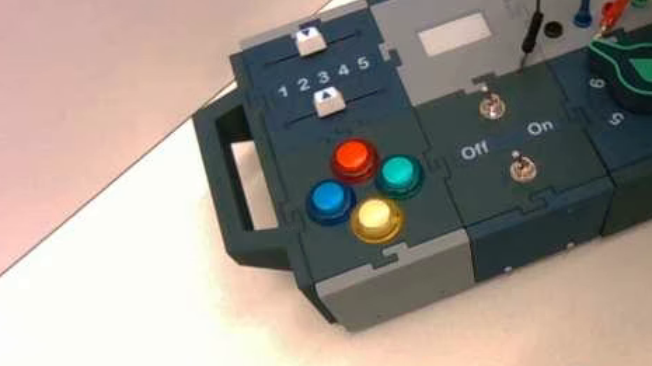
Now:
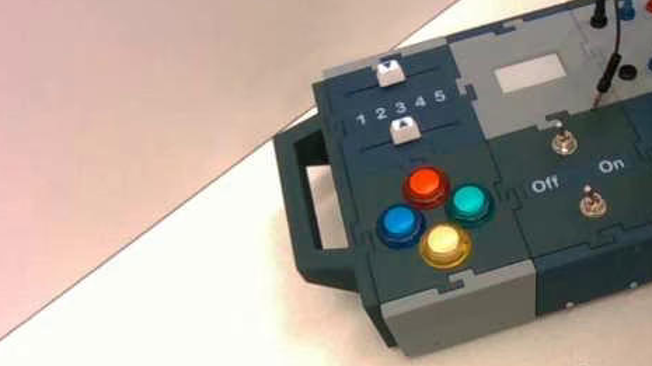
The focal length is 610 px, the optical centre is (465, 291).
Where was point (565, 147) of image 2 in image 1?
[493, 111]
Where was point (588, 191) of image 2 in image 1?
[517, 155]
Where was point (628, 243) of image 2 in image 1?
[559, 206]
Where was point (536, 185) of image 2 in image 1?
[466, 152]
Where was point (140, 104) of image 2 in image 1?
[45, 86]
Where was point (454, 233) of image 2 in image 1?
[385, 206]
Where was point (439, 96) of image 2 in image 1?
[363, 63]
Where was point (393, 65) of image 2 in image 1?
[312, 32]
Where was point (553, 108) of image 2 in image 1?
[479, 71]
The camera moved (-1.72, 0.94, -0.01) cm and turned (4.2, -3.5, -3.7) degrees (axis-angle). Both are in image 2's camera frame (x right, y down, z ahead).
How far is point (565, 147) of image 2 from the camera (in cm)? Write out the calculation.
Same point in image 1: (493, 111)
Lens distortion: small
Without the rotation = (493, 111) rotated by (-4.2, 3.5, 3.7) degrees = (540, 161)
Shift in x = 540 - 565 = -25 px
Pixels from centre = 540 - 465 = 75 px
Depth = (focal length * move right - pixels from centre * move ahead) / shift = (610 * (-1.72) - 75 * (-0.01)) / (-25) = (-1049.2 - (-0.75)) / (-25) = -1048.45 / (-25) = 41.9 cm
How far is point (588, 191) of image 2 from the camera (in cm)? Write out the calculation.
Same point in image 1: (517, 155)
Lens distortion: small
Without the rotation = (517, 155) rotated by (-4.2, 3.5, 3.7) degrees = (561, 205)
Shift in x = 561 - 588 = -27 px
Pixels from centre = 561 - 465 = 96 px
Depth = (focal length * move right - pixels from centre * move ahead) / shift = (610 * (-1.72) - 96 * (-0.01)) / (-27) = (-1049.2 - (-0.96)) / (-27) = -1048.24 / (-27) = 38.8 cm
